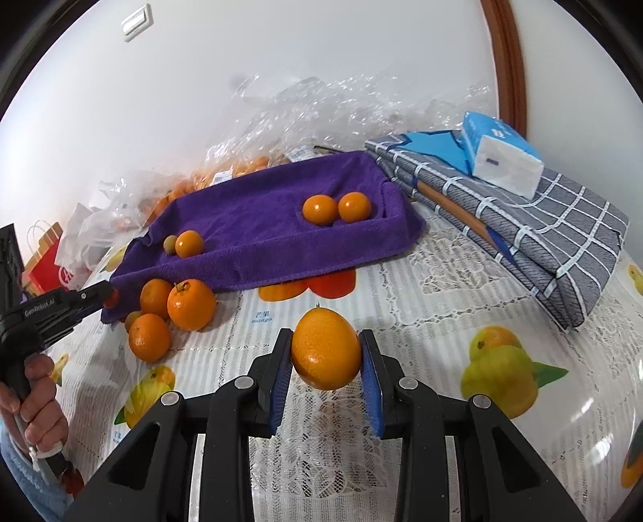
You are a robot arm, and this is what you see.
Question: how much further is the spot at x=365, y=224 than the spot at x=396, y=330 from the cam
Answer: 1.2 in.

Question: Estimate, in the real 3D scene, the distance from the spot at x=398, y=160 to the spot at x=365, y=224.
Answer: 5.0 in.

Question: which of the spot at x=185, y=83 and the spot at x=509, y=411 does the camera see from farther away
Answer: The spot at x=185, y=83.

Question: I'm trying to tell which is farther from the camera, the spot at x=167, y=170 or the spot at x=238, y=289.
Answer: The spot at x=167, y=170.

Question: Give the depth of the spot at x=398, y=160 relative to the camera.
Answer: 10.0 in.

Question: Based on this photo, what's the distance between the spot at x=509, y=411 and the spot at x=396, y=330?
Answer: 3.6 in.

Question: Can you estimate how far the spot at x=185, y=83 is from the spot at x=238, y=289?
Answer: 19.9 in.

